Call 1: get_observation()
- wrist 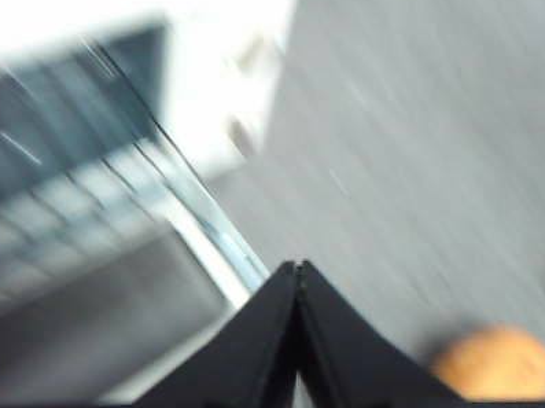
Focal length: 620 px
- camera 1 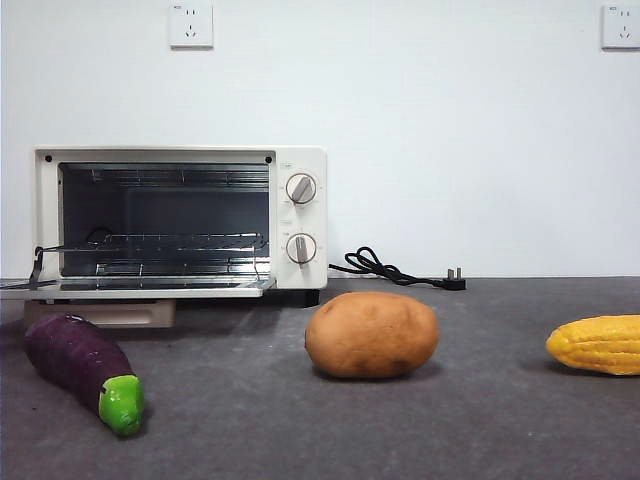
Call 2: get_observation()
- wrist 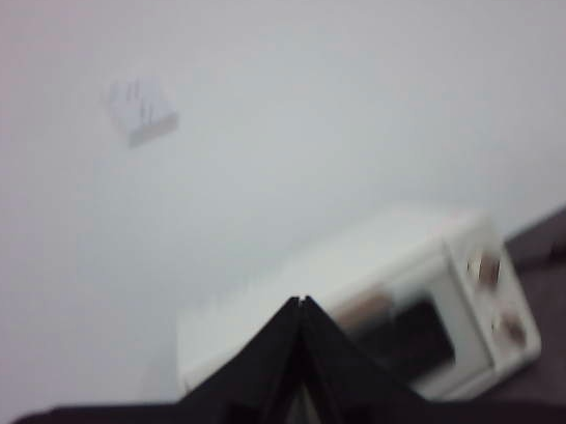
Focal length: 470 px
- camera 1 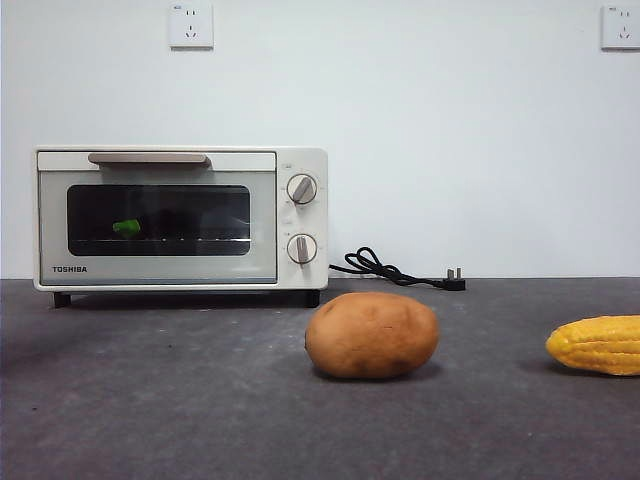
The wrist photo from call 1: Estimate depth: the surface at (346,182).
It's 544mm away.
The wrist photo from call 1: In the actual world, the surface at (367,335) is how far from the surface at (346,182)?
Somewhere around 452mm.
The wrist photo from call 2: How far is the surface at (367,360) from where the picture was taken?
The depth is 93mm.
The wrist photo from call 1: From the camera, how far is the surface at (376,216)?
Around 530mm.
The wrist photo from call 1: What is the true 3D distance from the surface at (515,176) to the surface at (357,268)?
Around 196mm, point to point.
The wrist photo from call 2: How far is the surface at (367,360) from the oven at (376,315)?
370mm or so.
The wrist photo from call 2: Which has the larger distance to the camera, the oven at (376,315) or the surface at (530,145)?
That's the surface at (530,145).
